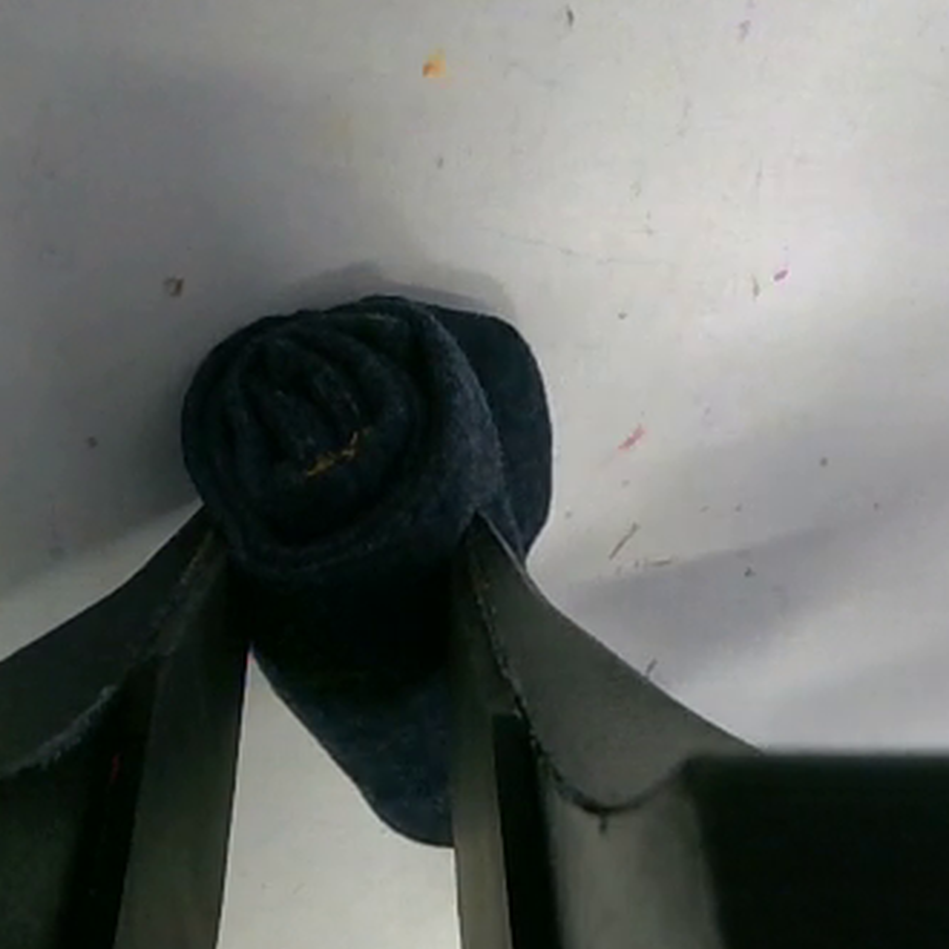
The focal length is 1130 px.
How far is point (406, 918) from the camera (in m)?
0.263
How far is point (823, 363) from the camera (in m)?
0.237
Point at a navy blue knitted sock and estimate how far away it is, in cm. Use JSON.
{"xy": [352, 432], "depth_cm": 13.5}
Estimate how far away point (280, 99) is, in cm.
13.5
